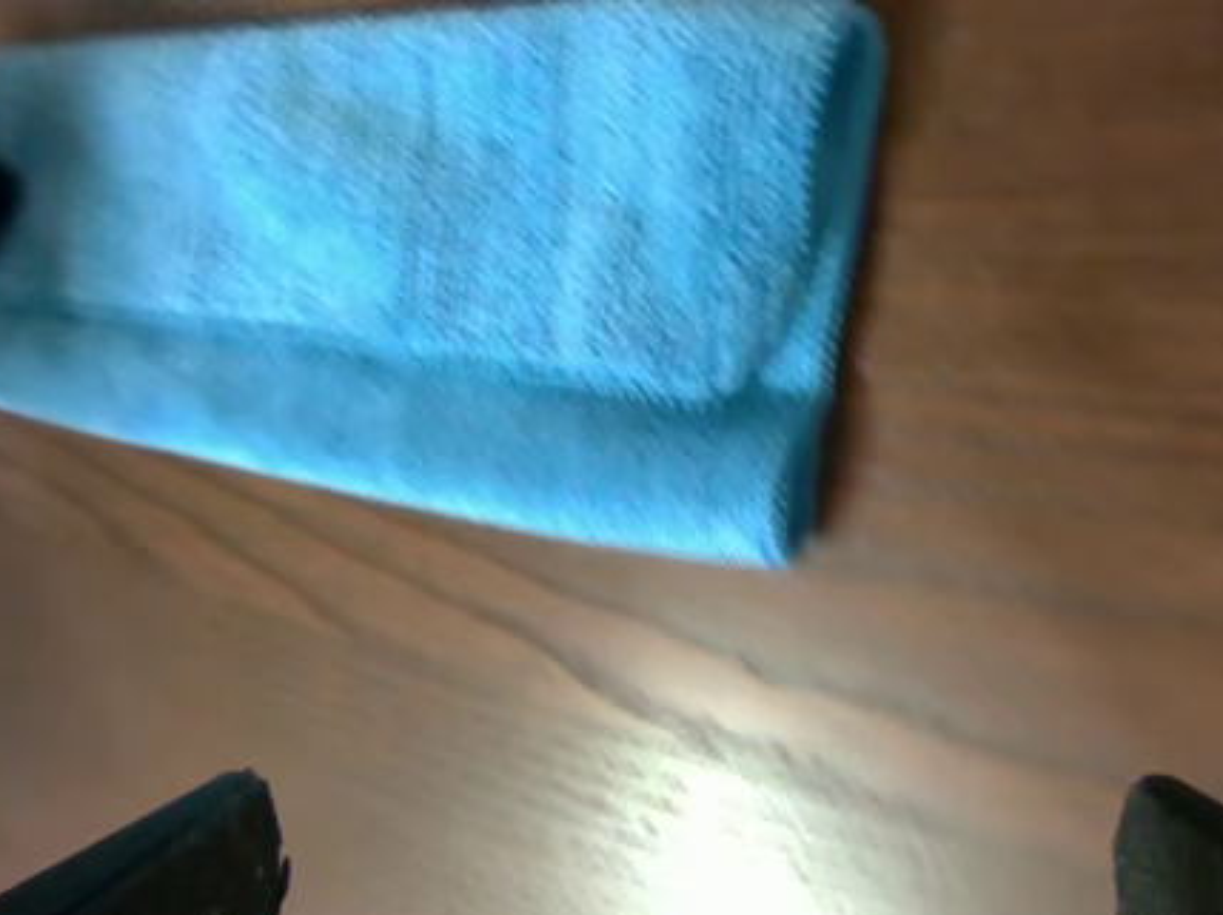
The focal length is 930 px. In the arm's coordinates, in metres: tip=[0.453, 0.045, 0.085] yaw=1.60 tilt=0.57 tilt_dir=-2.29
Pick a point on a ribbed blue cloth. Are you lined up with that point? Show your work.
Ribbed blue cloth: at (420, 260)
Spot straight below the gripper: (896, 667)
Error right in the picture ≈ -0.108 m
Error up in the picture ≈ 0.085 m
Picture right, in the arm's axes = (cos(yaw), sin(yaw)) = (cos(1.60), sin(1.60)) = (-0.029, 1.000)
Picture up, in the arm's axes = (-sin(yaw), cos(yaw)) = (-1.000, -0.029)
Move = error right × picture right + error up × picture up = -0.108 × (-0.029, 1.000) + 0.085 × (-1.000, -0.029) = (-0.082, -0.110) m
Target = tip + move = (0.453, 0.045) + (-0.082, -0.110) = (0.371, -0.065) m
Length of the move = √((-0.082)² + (-0.110)²) = 0.137 m
Lined up (within 0.02 m)? 0.137 ≥ 0.02, so no
